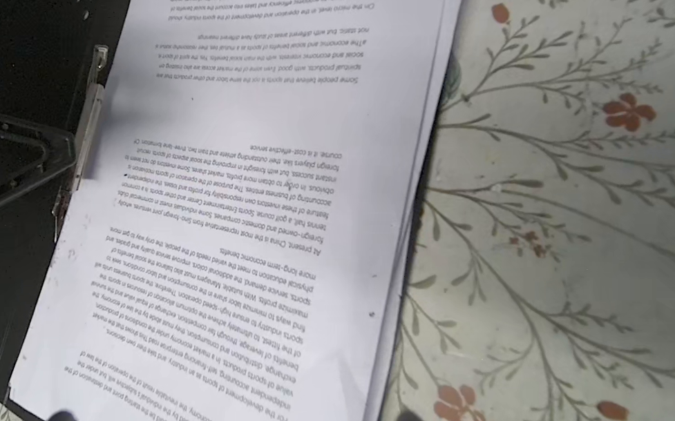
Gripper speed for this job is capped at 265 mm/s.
Camera distance of the point near <278, 164> in inches?
Answer:
9.6 in
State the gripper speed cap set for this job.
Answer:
The gripper speed is capped at 265 mm/s.
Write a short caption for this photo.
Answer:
Printed pages on a floral tablecloth
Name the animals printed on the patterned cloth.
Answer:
No animals; it has flowers and branches
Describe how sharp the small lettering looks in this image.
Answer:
Soft and hard to read
depth of the spot at pixel <389, 316>
(in inches)
Answer:
8.6 in
How far is the spot at pixel <94, 107> from the point near <278, 164> in inches?
Answer:
6.1 in
Which of the spot at pixel <389, 16> and the spot at pixel <94, 107> is the camera farther from?
Answer:
the spot at pixel <94, 107>
